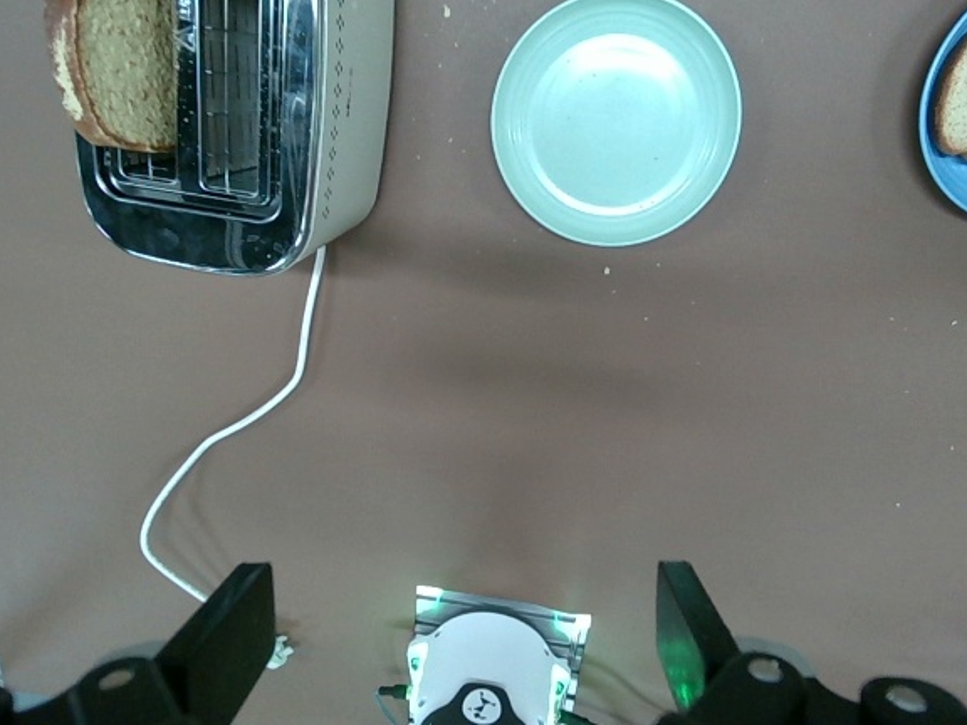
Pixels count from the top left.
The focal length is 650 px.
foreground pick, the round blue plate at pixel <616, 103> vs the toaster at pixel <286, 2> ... toaster
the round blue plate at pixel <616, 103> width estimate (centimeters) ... 20
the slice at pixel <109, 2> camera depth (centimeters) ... 35
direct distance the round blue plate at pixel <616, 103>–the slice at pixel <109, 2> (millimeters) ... 354
